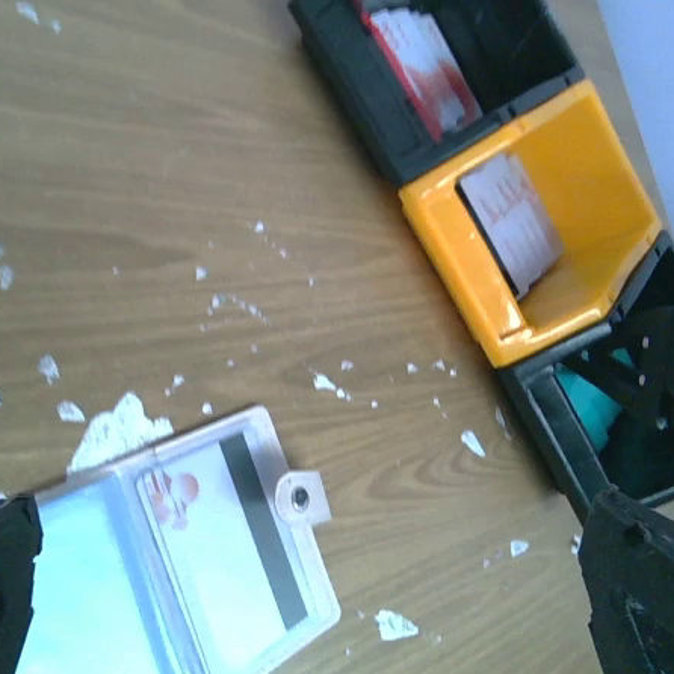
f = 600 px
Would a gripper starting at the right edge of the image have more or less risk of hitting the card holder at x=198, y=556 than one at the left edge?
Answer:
less
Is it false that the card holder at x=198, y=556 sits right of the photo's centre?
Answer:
yes
